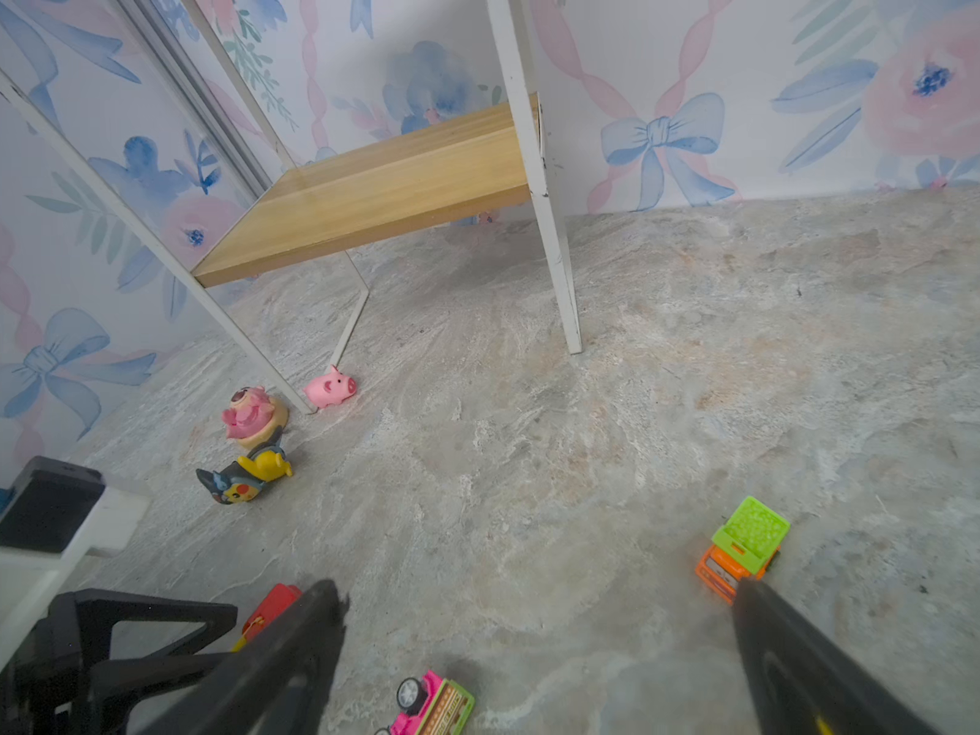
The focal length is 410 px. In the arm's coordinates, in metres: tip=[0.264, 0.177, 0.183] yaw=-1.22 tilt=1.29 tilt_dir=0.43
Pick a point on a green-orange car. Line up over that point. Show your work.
Green-orange car: at (742, 547)
Spot straight below the gripper: (620, 728)
Gap right in the image ≈ 0.079 m
Gap up in the image ≈ 0.064 m
Image right, in the arm's axes = (cos(yaw), sin(yaw)) = (cos(-1.22), sin(-1.22)) = (0.344, -0.939)
Image up, in the arm's axes = (-sin(yaw), cos(yaw)) = (0.939, 0.344)
Move = gap right × image right + gap up × image up = 0.079 × (0.344, -0.939) + 0.064 × (0.939, 0.344) = (0.087, -0.052) m
Target = tip + move = (0.264, 0.177) + (0.087, -0.052) = (0.351, 0.125) m
Distance to move = √(0.087² + (-0.052)²) = 0.101 m
Lined up already (within 0.02 m)? 0.101 ≥ 0.02, so no
